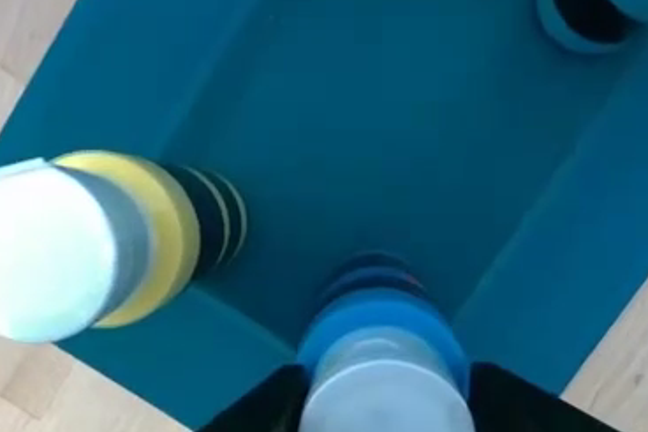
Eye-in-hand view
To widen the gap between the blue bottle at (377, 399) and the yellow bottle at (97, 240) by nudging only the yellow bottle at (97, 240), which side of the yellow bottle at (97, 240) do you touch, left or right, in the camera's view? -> Right
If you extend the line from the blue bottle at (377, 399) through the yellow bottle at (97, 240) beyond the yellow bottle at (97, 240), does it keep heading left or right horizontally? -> Left
